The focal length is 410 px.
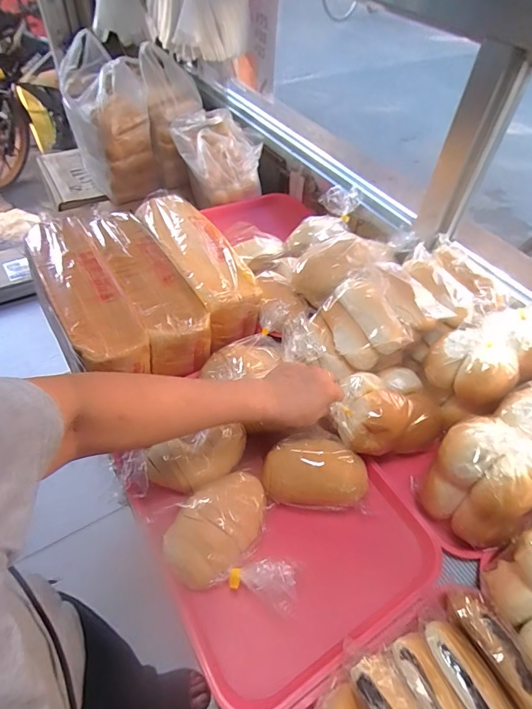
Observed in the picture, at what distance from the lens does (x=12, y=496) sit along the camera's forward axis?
26.0cm

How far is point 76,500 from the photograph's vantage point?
1.194 meters

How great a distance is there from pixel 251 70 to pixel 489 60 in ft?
2.217

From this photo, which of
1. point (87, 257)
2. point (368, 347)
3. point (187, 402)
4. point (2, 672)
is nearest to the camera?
point (2, 672)

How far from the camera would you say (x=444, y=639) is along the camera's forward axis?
41.3 cm

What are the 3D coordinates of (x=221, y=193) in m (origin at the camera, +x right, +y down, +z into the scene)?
(-0.100, -0.363, 0.931)

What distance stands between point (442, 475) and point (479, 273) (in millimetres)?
318

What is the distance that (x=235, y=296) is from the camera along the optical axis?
0.611 m

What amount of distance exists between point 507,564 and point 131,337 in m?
0.526

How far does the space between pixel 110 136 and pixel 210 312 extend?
614 mm

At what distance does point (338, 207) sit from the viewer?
810mm

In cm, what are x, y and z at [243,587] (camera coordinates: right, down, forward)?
(-2.7, 27.7, 49.2)

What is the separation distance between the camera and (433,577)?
0.482 metres

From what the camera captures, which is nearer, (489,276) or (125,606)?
(489,276)

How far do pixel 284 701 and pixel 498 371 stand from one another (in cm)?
43.4

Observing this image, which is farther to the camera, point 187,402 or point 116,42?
point 116,42

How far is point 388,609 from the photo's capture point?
464 millimetres

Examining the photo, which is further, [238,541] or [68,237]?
[68,237]

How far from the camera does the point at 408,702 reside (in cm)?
37.6

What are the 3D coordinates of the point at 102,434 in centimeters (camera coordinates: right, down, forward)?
(-14.8, 7.3, 37.4)

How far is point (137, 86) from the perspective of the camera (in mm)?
994

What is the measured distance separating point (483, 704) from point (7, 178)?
9.073 feet

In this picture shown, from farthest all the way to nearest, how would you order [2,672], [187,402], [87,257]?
[87,257] → [187,402] → [2,672]
